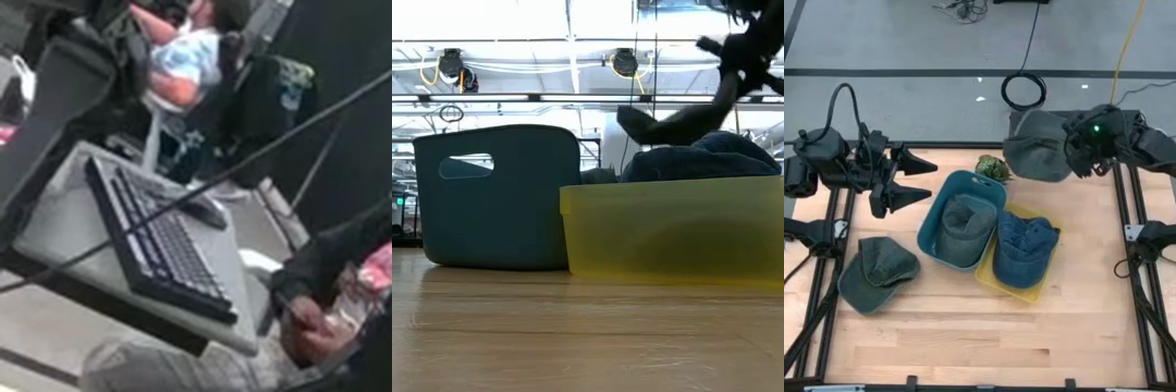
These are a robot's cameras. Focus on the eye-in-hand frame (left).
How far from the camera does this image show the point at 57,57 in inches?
27.12

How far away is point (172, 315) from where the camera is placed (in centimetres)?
116.7

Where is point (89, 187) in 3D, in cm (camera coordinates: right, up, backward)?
(-18.4, 1.3, -145.4)

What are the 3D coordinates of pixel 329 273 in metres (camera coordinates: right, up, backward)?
(0.279, -0.169, -1.923)

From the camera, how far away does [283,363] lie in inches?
70.71

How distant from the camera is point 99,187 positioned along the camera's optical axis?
1.435 meters

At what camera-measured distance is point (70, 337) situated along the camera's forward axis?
294.5cm

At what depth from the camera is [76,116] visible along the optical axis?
2.265 ft

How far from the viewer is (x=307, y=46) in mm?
5394

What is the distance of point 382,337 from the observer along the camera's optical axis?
75.0 centimetres

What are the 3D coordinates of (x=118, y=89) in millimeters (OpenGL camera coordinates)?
(-64, 84, -689)

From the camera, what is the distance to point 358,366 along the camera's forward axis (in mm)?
758
